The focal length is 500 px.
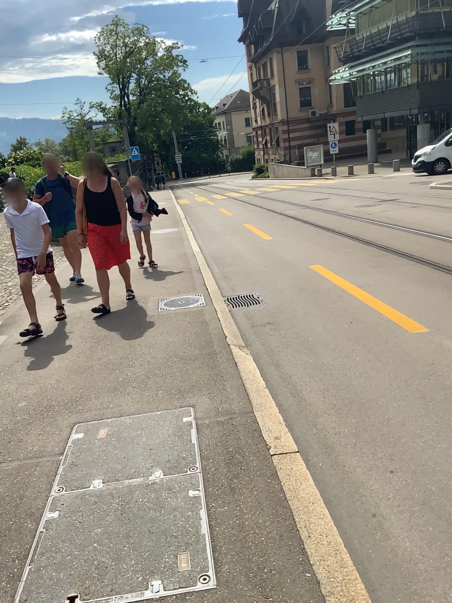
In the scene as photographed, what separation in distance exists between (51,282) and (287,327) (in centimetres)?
219

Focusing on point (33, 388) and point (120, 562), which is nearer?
point (120, 562)

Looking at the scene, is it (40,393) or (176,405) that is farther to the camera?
(40,393)

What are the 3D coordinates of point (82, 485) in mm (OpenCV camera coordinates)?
(-693, 925, 2432)

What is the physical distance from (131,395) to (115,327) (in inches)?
60.2

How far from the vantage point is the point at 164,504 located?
2.24 metres

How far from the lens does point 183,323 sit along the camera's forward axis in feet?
15.6

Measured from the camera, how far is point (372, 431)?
2775mm

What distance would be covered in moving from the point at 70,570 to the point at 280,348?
8.15 feet

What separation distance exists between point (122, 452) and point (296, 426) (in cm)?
100

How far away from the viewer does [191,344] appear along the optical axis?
4203mm

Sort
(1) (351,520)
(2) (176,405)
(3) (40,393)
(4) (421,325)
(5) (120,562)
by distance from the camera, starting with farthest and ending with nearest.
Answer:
(4) (421,325)
(3) (40,393)
(2) (176,405)
(1) (351,520)
(5) (120,562)

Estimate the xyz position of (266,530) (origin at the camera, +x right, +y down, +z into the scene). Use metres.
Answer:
(0.17, 0.95, 2.02)

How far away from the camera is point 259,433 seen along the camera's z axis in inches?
108

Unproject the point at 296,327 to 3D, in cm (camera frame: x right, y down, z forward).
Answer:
(65, 29, 451)

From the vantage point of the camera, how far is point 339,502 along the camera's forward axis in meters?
2.26

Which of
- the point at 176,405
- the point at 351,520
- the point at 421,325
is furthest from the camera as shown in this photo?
the point at 421,325

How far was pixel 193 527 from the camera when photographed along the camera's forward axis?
2.08 meters

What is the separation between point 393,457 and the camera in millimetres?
2525

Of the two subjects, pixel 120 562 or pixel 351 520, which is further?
pixel 351 520

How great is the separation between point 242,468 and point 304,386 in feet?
3.62

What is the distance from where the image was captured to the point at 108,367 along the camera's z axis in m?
3.83

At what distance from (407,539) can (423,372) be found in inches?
61.5
